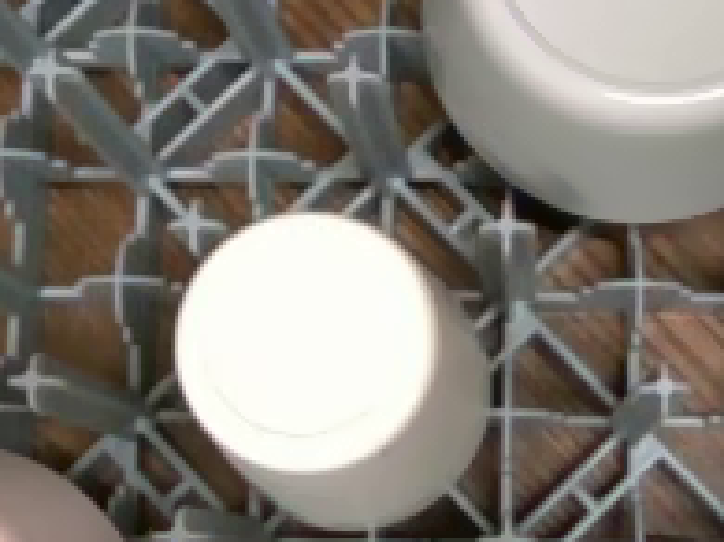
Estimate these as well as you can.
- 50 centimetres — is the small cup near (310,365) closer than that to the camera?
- Yes
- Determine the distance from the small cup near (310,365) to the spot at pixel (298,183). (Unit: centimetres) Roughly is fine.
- Approx. 13 centimetres
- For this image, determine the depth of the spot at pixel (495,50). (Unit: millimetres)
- Approx. 298 millimetres
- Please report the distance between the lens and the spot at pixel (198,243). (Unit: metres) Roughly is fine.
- Approx. 0.38 metres
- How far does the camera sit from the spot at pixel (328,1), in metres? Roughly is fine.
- Approx. 0.40 metres
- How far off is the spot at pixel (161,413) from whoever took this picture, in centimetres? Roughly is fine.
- Approx. 37 centimetres
